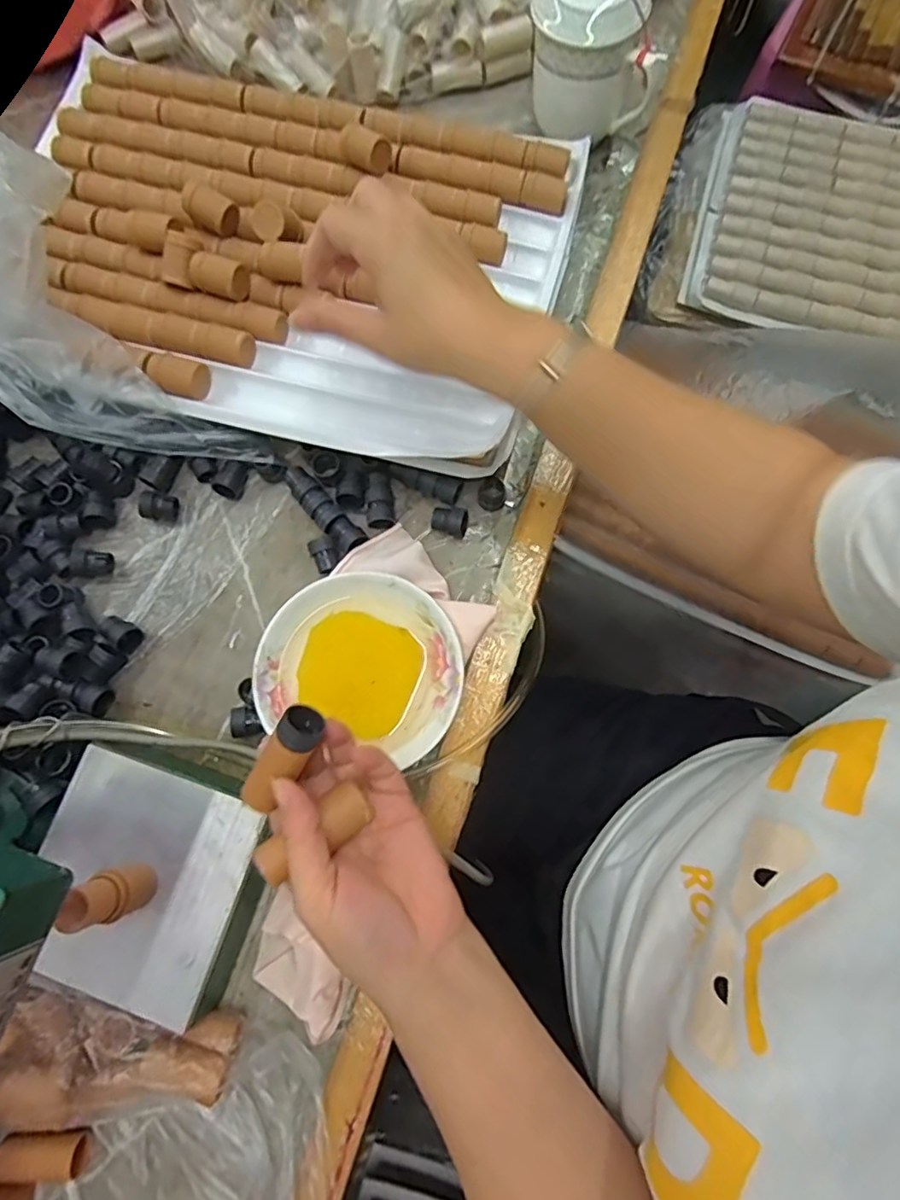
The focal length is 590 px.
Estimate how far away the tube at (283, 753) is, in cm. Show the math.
Opposite edges: (314, 710), (251, 809)
True size ≈ 5.6 cm
Size in pixels = √((314 - 251)² + (809 - 710)²) = 117 px
Distance from the camera = focal length · true size / size in pixels = 590 · 5.6 / 117 = 28.2 cm
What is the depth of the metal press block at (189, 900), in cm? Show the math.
Opposite edges: (191, 777), (98, 999)
True size ≈ 14.6 cm
Size in pixels = √((191 - 98)² + (999 - 777)²) = 241 px
Distance from the camera = focal length · true size / size in pixels = 590 · 14.6 / 241 = 35.7 cm
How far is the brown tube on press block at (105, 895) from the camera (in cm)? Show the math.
Opposite edges: (54, 924), (156, 873)
True size ≈ 6.0 cm
Size in pixels = √((156 - 54)² + (924 - 873)²) = 114 px
Distance from the camera = focal length · true size / size in pixels = 590 · 6.0 / 114 = 31.1 cm
